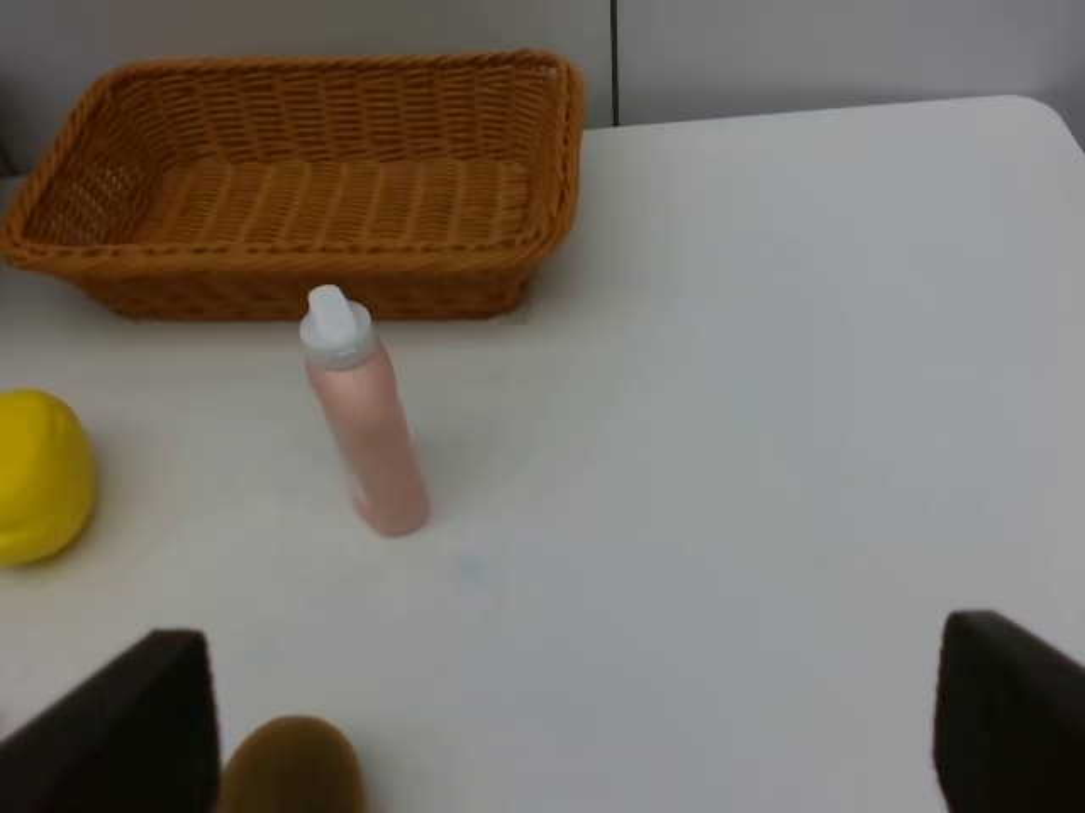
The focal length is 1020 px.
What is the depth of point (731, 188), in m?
0.61
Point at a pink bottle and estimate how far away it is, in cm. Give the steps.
Pixel: (367, 414)
Edge pixels: (328, 422), (398, 397)
Size in pixels = √((398 - 328)² + (422 - 397)²) = 74 px
Actual size ≈ 2.9 cm
Depth = focal length × actual size / size in pixels = 1020 × 2.9 / 74 = 40.0 cm
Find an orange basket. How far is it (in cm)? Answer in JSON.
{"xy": [560, 153], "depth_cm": 55.7}
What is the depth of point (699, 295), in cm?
55.4
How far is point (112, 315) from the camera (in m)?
0.58
